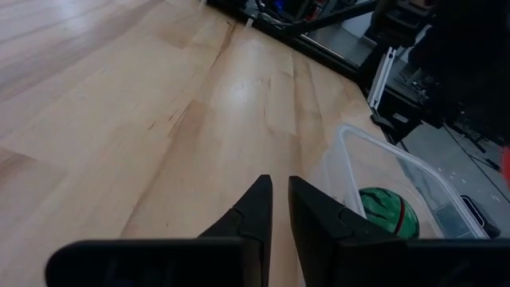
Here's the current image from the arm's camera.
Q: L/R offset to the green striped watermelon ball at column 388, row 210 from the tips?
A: 3.5 inches to the right
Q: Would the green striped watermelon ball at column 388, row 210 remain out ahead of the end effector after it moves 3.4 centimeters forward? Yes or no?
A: yes
